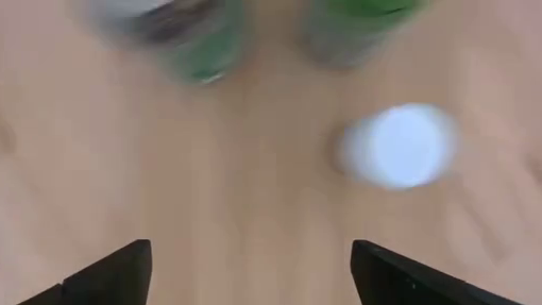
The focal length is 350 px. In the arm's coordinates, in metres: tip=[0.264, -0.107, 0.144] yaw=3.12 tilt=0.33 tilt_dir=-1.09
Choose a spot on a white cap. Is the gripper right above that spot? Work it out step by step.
White cap: pixel (396, 147)
Going straight down, the gripper lands at: (269, 212)
Error right in the picture ≈ 0.052 m
Error up in the picture ≈ 0.035 m
Picture right, in the arm's axes = (cos(yaw), sin(yaw)) = (cos(3.12), sin(3.12)) = (-1.000, 0.022)
Picture up, in the arm's axes = (-sin(yaw), cos(yaw)) = (-0.022, -1.000)
Move = error right × picture right + error up × picture up = 0.052 × (-1.000, 0.022) + 0.035 × (-0.022, -1.000) = (-0.053, -0.034) m
New position = tip + move = (0.264, -0.107) + (-0.053, -0.034) = (0.211, -0.141) m
Length of the move = √((-0.053)² + (-0.034)²) = 0.063 m
Lined up (within 0.02 m)? 0.063 ≥ 0.02, so no
